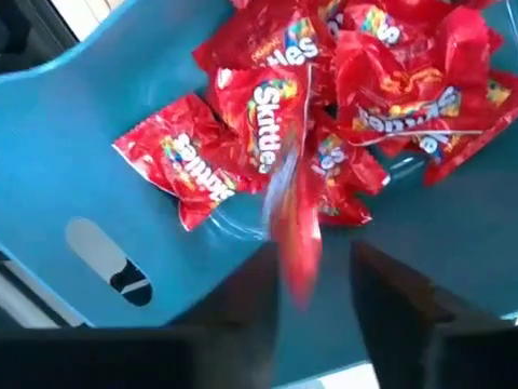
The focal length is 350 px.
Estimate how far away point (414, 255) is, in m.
0.190
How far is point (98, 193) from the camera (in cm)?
19.4
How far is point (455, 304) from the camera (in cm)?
6.6
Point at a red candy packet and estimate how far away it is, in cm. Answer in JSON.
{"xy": [177, 147], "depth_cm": 21.6}
